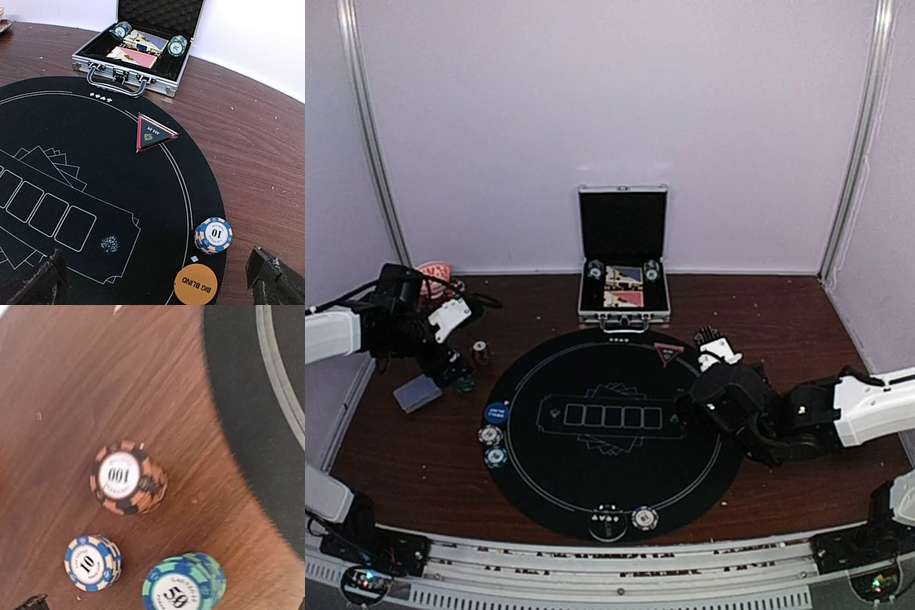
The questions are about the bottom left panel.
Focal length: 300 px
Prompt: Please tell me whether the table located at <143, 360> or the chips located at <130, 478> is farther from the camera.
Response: table

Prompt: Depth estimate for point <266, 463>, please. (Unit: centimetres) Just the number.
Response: 18.1

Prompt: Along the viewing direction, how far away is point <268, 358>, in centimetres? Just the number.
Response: 19.3

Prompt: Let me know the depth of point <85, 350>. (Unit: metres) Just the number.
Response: 0.258

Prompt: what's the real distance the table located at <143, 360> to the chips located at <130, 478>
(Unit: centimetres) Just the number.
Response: 11.0

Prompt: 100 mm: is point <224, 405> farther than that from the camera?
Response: yep

